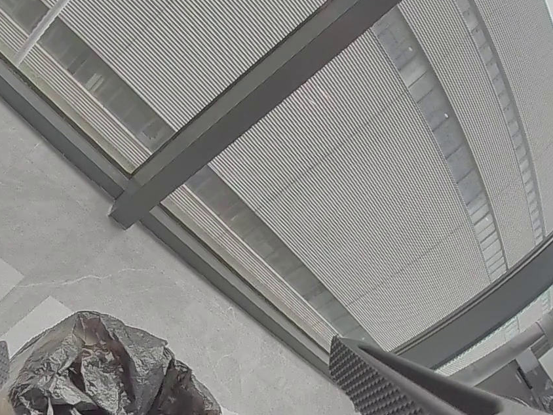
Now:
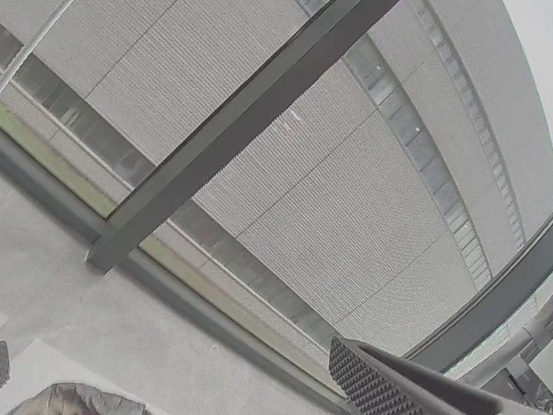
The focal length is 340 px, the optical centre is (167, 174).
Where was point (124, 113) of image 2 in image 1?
[151, 75]
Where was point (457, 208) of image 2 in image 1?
[479, 199]
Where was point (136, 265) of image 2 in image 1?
[157, 222]
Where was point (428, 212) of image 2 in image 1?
[447, 195]
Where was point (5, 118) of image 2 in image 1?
[32, 76]
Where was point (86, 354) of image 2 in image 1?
[103, 307]
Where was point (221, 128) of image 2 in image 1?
[247, 93]
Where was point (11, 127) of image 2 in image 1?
[38, 86]
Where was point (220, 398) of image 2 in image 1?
[230, 363]
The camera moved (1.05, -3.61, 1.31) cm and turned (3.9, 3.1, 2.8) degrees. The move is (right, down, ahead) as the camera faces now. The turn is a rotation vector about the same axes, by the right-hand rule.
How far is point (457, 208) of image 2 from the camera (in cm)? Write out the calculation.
In image 1: (479, 199)
Lens distortion: too large to triangulate
Depth: about 98.4 cm
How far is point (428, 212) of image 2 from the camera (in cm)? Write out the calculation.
In image 1: (447, 195)
Lens distortion: too large to triangulate
Depth: about 98.4 cm
